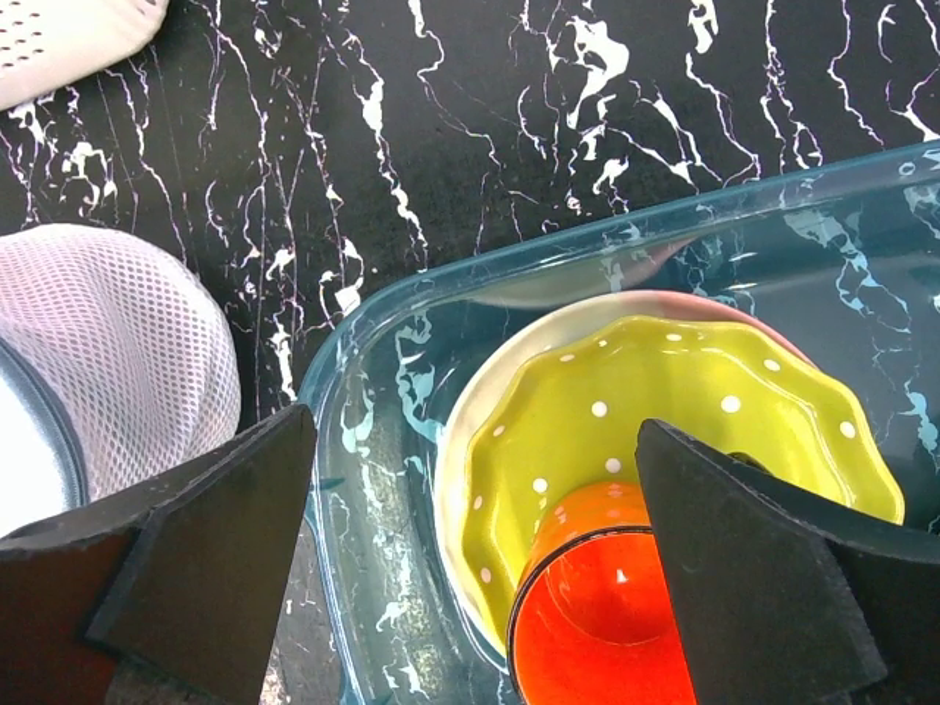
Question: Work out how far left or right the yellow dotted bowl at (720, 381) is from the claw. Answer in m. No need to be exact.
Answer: Right: 0.12 m

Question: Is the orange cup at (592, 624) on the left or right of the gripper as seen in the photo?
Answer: Right

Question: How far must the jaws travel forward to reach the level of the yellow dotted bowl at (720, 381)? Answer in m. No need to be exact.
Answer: About 0.08 m

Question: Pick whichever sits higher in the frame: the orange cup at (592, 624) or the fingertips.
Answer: The fingertips

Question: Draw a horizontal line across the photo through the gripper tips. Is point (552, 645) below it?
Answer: Yes

